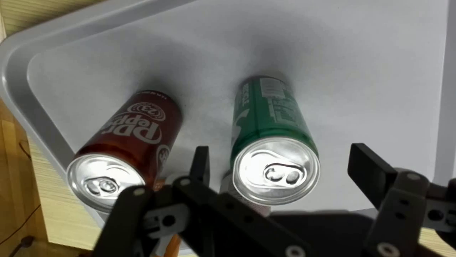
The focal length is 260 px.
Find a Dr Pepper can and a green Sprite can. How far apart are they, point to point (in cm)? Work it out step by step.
Dr Pepper can: at (119, 161), depth ≈ 16.3 cm
Green Sprite can: at (274, 154), depth ≈ 15.0 cm
Difference across the image ≈ 9.5 cm
Depth difference = 16.3 - 15.0 = 1.3 cm
Straight-line distance = √(difference across the image² + depth difference²) = √(9.5² + 1.3²) = 9.6 cm
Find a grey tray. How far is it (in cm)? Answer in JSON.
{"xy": [357, 53], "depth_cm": 22.0}
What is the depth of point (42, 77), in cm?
25.1
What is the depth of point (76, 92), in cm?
25.8
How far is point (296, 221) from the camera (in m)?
0.09
